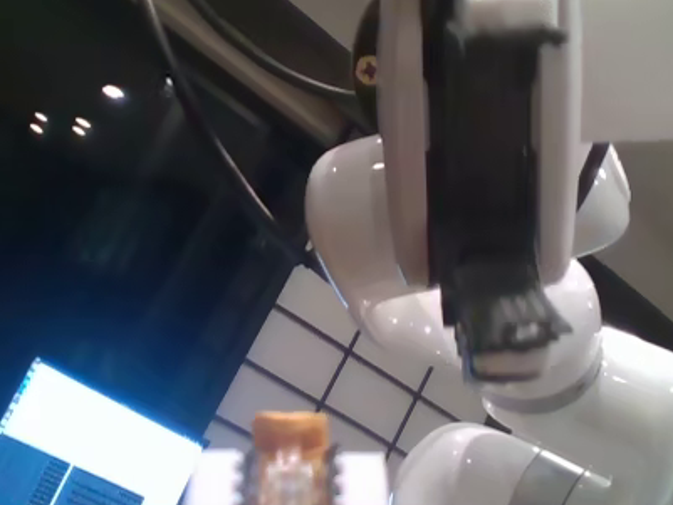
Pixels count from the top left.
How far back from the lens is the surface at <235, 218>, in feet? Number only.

10.1

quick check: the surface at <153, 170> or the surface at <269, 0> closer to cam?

surface at <269, 0>

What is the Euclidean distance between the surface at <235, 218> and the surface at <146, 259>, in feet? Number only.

1.0

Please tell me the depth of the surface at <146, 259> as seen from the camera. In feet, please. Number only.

9.8

